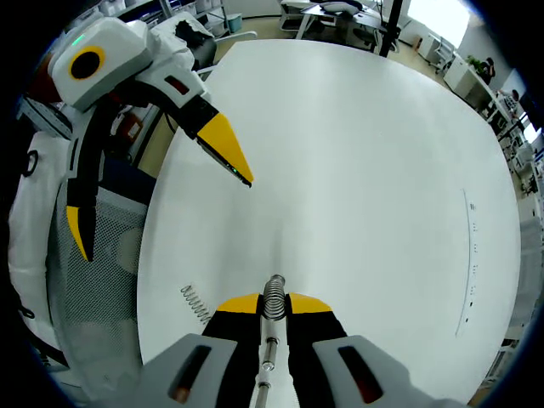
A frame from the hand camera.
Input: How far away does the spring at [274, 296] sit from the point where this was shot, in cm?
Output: 11.0 cm
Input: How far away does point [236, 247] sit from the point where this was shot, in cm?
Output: 20.7 cm
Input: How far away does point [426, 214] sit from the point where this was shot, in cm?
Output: 20.0 cm
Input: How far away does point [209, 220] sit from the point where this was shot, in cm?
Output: 21.8 cm
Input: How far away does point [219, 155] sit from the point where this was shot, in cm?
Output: 10.2 cm
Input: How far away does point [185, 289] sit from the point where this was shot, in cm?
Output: 19.5 cm
